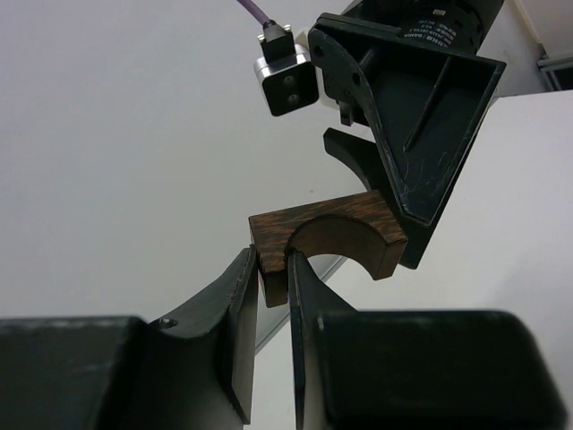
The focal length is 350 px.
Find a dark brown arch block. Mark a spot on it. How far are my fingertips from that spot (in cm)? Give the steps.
Where the fingertips would meet: at (273, 259), depth ≈ 14.9 cm
Dark brown arch block: at (356, 227), depth ≈ 15.0 cm
Ahead = object depth - fingertip depth = 15.0 - 14.9 = 0.1 cm
Right of the fingertips ≈ 3.5 cm
Down from the fingertips ≈ -1.3 cm
Straight-line distance = sqrt(ahead^2 + right^2 + down^2) = sqrt(0.1^2 + 3.5^2 + (-1.3)^2) = 3.7 cm
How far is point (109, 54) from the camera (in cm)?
61.3
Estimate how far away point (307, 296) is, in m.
0.093
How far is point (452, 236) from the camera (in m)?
0.592
